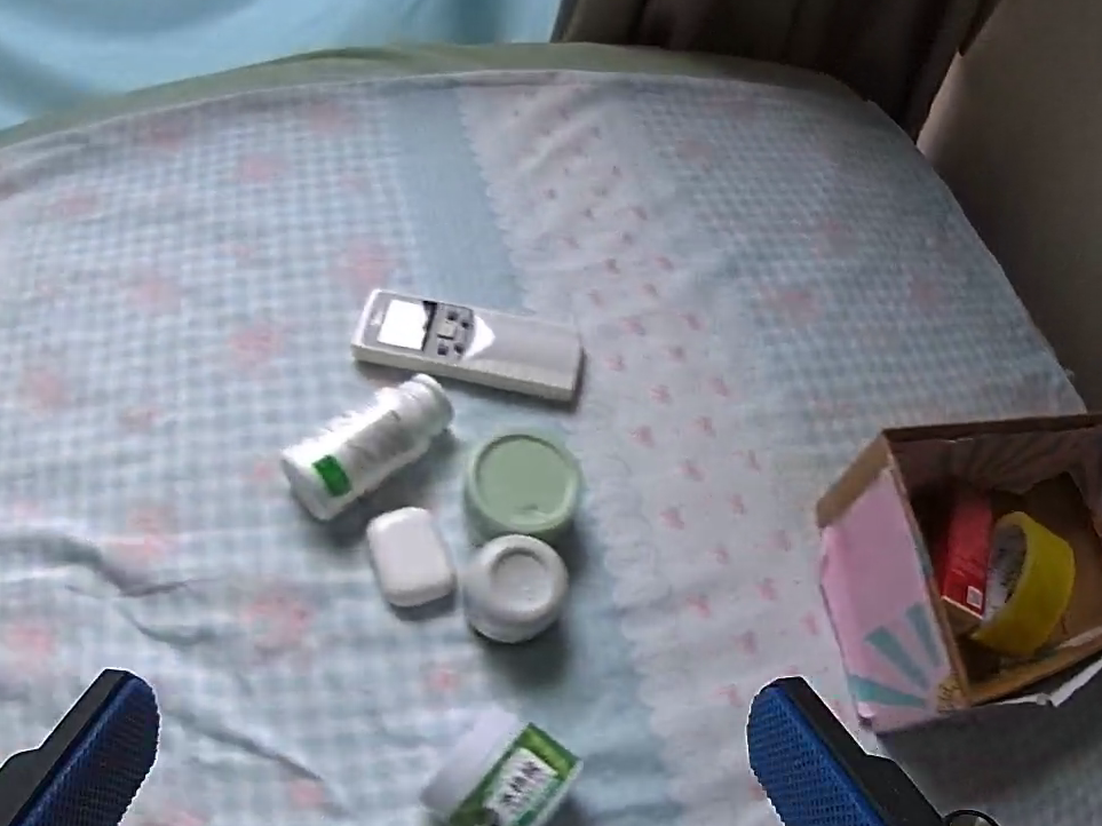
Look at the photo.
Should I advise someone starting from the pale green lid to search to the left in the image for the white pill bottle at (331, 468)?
yes
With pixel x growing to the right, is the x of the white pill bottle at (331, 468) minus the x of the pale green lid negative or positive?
negative
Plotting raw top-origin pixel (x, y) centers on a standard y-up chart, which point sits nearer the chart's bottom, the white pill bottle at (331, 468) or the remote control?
the remote control
